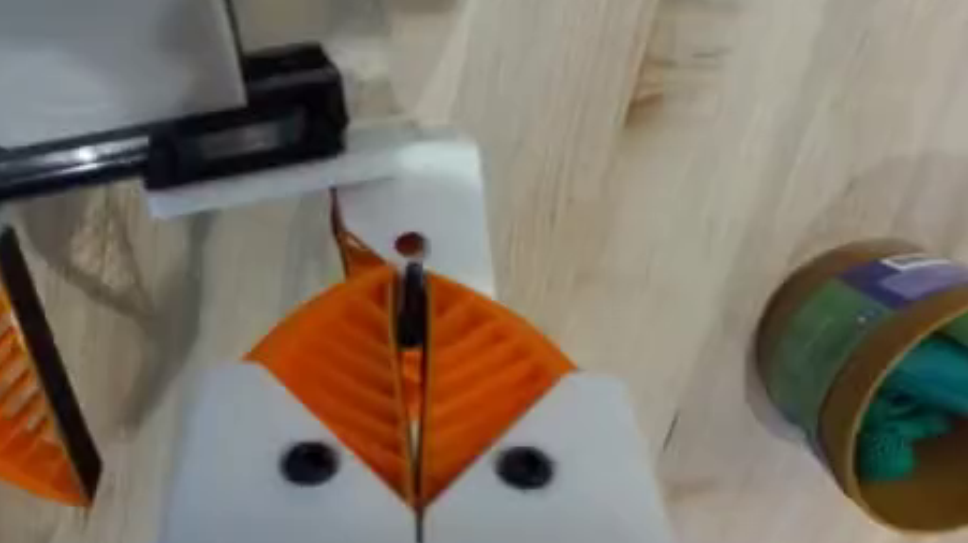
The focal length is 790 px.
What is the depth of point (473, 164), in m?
0.212
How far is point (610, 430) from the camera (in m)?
0.129
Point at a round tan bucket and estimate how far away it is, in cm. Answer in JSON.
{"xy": [818, 353], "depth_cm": 40.7}
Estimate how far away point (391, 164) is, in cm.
20.0
